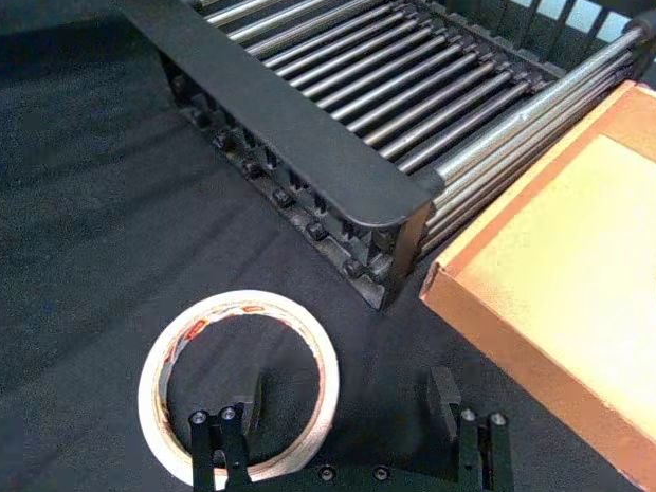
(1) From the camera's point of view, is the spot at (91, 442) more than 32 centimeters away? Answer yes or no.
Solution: No.
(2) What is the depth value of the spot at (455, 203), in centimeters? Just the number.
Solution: 20.0
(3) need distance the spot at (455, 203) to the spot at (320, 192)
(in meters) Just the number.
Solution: 0.079
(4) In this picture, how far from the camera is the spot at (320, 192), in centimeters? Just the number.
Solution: 15.3
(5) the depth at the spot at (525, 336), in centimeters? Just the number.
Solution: 17.4
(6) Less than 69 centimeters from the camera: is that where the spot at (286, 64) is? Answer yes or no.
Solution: Yes.
